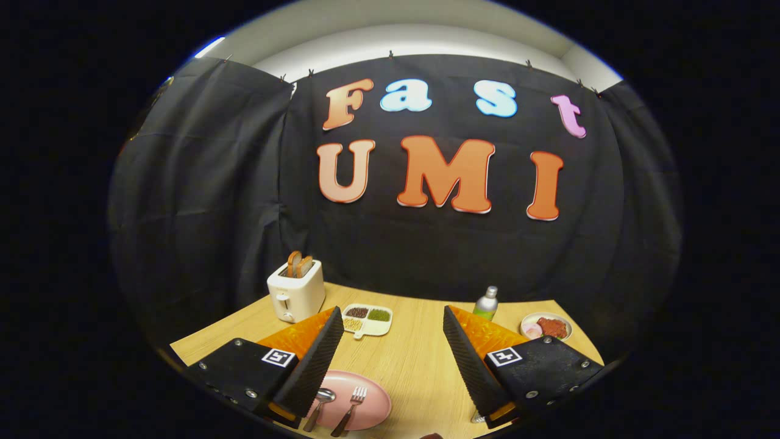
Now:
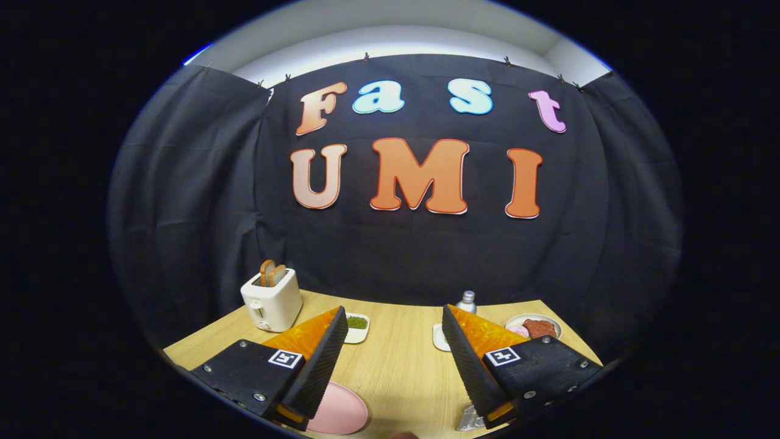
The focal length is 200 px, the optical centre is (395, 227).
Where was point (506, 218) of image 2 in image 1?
[527, 219]
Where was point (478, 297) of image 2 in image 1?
[499, 293]
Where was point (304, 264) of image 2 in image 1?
[327, 257]
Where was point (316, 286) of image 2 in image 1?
[339, 279]
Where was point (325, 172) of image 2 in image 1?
[353, 167]
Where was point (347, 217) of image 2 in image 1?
[373, 212]
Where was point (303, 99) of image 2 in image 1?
[329, 94]
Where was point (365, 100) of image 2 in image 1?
[392, 98]
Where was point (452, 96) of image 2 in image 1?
[478, 98]
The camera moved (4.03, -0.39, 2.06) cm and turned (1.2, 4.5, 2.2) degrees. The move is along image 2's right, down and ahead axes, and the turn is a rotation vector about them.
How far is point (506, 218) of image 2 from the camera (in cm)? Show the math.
Same point in image 1: (527, 219)
Lens distortion: too large to triangulate
Depth ≈ 68.9 cm
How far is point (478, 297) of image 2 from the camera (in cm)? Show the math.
Same point in image 1: (499, 293)
Lens distortion: too large to triangulate
Depth ≈ 77.6 cm
